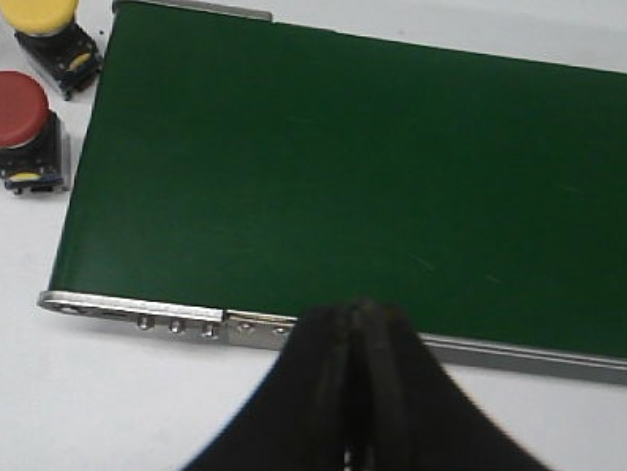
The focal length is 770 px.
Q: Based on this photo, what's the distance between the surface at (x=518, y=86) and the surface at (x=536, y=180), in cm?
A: 5.2 centimetres
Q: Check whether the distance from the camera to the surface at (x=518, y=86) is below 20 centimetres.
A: No
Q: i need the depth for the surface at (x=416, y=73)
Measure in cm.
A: 38.7 centimetres
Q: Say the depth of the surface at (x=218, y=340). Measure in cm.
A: 41.0 centimetres
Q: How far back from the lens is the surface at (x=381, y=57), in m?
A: 0.388 metres
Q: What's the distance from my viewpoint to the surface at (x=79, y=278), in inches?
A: 13.5 inches
